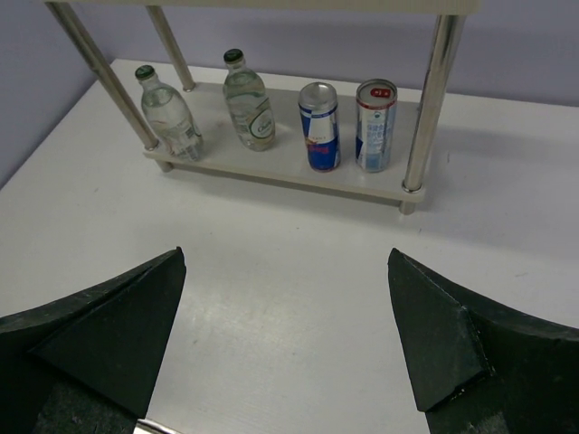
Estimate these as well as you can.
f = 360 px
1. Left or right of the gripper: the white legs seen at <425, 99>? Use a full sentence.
With the gripper as reference, the white legs seen at <425, 99> sits to the right.
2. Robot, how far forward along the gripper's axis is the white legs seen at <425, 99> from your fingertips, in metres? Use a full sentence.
Depth-wise, along the approach, the white legs seen at <425, 99> lies in front of the fingers by 0.259 m.
